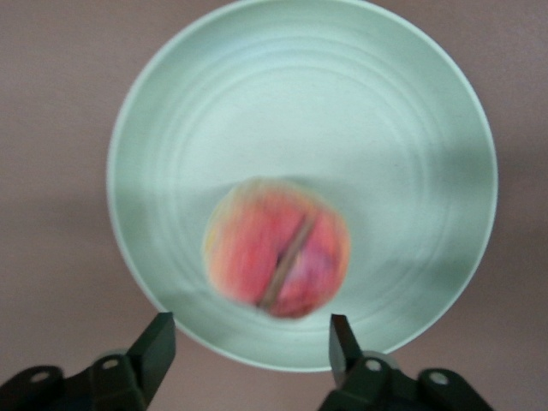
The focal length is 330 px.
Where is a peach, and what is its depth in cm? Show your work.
Position in the image: (276, 247)
Edge pixels: (216, 223), (343, 278)
Span in the image = sqrt((343 - 216)^2 + (278 - 223)^2) = 138 px
True span: about 7.7 cm
Distance from the camera = focal length * true span / span in the image = 330 * 7.7 / 138 = 18.4 cm
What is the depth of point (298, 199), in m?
0.190
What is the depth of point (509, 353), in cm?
22.7
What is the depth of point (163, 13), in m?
0.205
